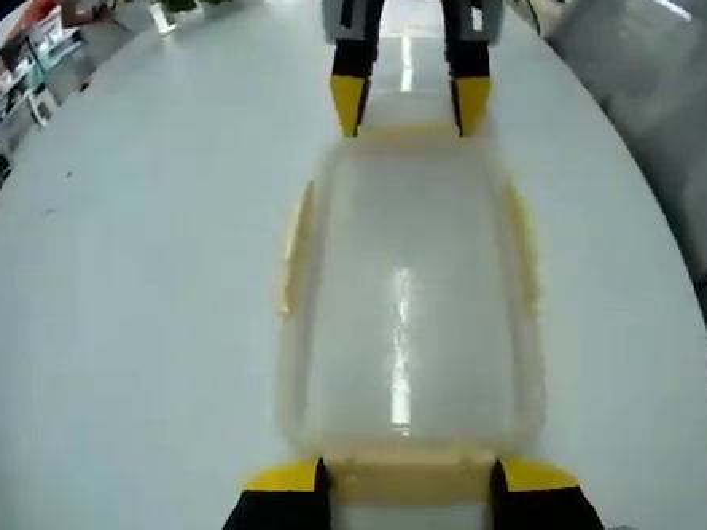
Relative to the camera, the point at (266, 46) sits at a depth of 14.3 inches.
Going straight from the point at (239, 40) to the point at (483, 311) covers 20.2 inches.
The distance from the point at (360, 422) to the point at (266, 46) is 17.3 inches.
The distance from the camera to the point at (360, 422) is 5.0 inches.
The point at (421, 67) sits 10.7 inches from the camera.
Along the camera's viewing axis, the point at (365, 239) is 6.9 inches out.
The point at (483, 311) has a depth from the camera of 5.7 inches.
